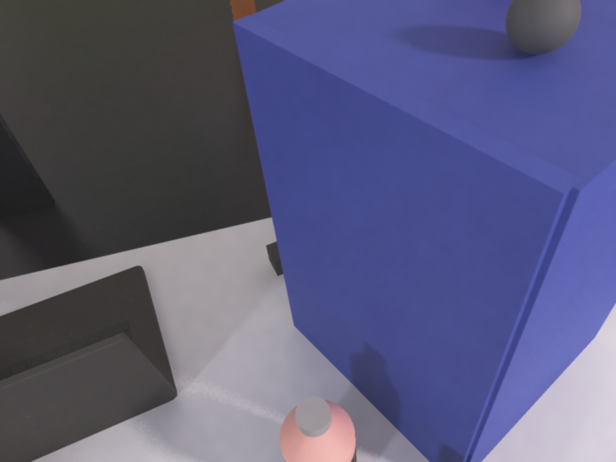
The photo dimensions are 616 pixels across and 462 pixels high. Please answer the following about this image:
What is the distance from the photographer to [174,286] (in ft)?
2.406

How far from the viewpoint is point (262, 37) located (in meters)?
0.352

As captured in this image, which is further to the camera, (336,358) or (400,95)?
(336,358)

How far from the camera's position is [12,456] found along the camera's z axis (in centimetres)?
54.1

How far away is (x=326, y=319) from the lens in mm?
556

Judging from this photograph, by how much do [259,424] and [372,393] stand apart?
135 millimetres

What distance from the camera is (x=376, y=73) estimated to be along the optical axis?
0.307m

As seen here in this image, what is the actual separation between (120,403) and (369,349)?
0.275 metres

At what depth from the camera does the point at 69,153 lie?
95.73 inches

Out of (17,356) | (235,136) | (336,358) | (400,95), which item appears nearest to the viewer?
(400,95)

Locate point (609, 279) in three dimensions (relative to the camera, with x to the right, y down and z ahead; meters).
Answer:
(0.257, 0.041, 0.432)

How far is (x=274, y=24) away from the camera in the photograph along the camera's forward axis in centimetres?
36.6

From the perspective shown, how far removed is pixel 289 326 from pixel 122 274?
26.4cm

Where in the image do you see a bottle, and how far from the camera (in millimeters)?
(318, 433), 419 millimeters

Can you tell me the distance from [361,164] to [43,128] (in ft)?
8.875

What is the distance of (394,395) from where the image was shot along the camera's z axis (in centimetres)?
51.6

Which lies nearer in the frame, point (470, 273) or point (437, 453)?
point (470, 273)

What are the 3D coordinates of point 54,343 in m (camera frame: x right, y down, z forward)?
(-0.335, 0.149, 0.670)
